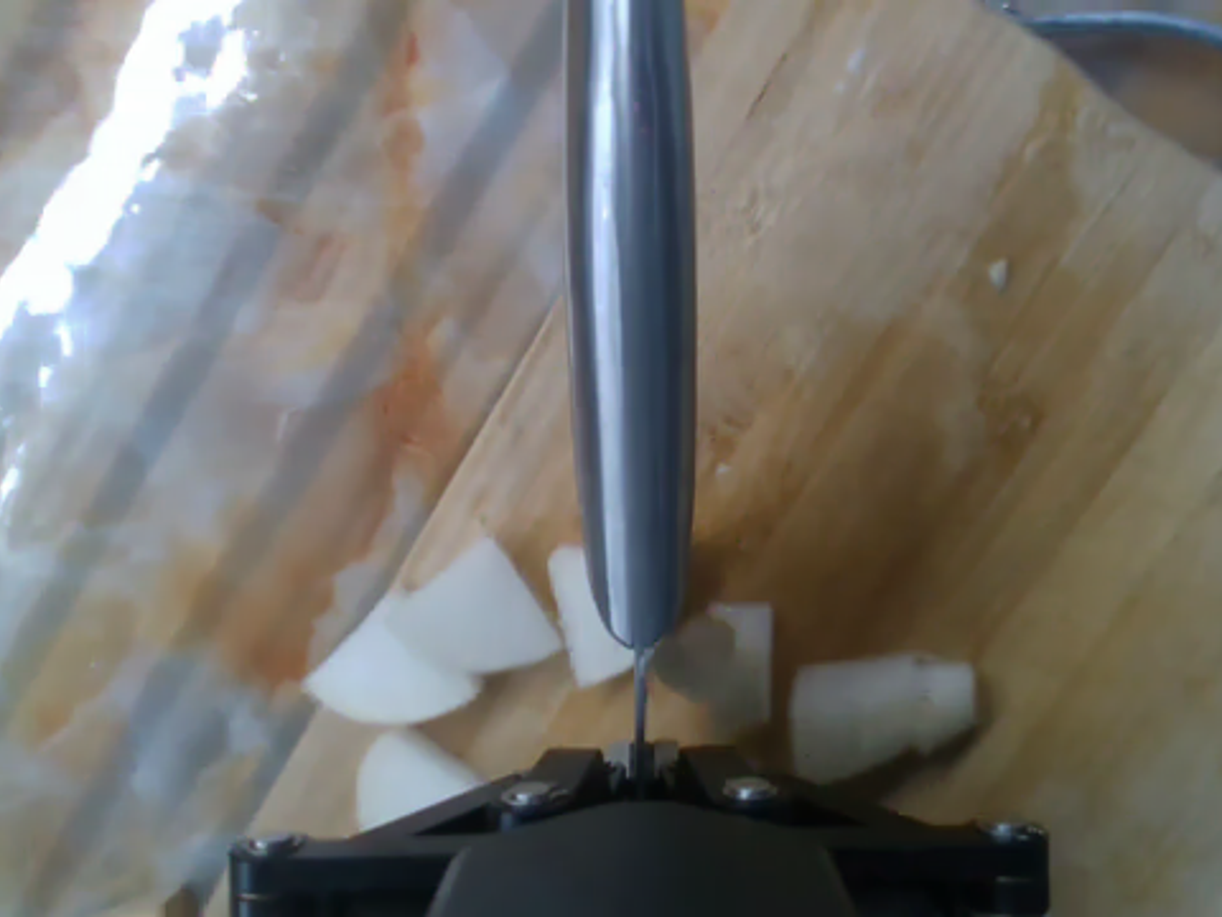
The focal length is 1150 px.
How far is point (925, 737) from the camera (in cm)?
28.3
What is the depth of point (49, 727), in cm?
34.3
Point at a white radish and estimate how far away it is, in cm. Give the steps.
Location: (469, 620)
Edges: (435, 576), (512, 668)
Apparent size = √((512 − 435)² + (668 − 576)²) = 120 px
Physical size ≈ 3.0 cm
Distance = focal length × physical size ÷ apparent size = 1150 × 3.0 ÷ 120 = 28.8 cm
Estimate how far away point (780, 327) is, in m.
0.283
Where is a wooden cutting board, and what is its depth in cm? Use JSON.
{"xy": [1093, 475], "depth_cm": 28.0}
